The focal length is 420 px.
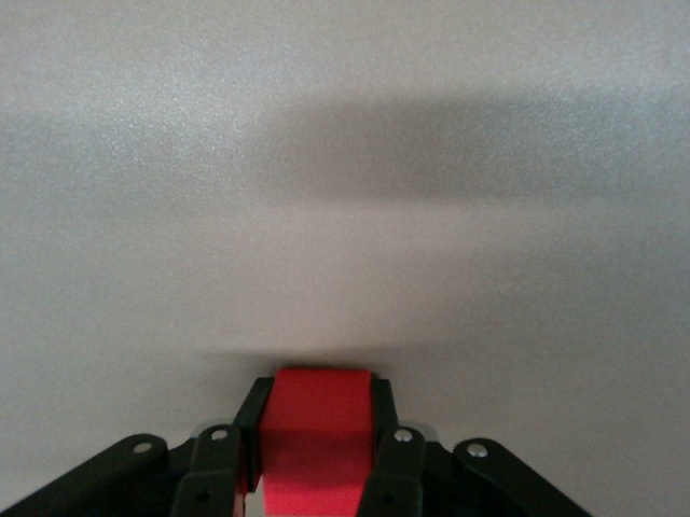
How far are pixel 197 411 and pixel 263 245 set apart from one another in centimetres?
7.5

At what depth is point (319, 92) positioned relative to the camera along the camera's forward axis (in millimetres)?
125

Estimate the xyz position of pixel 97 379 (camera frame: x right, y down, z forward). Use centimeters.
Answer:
(-9.6, 4.5, 15.9)

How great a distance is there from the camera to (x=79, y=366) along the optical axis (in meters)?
0.158

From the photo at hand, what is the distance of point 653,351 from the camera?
148mm

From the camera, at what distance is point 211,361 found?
15.5 cm

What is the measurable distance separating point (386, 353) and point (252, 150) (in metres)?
0.084

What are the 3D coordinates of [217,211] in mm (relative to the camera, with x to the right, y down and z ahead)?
(-43, -17, 137)

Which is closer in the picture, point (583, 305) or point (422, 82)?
point (422, 82)

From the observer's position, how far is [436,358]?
0.499ft

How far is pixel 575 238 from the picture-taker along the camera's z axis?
0.447 feet

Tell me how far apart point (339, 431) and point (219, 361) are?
55 mm

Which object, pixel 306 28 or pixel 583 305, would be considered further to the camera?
pixel 583 305

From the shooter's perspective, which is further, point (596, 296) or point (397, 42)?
point (596, 296)

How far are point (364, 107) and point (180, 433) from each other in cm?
14.2

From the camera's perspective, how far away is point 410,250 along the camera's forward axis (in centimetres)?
13.9

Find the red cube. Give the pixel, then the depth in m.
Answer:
(317,441), 0.128 m

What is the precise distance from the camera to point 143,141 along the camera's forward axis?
13.1 centimetres
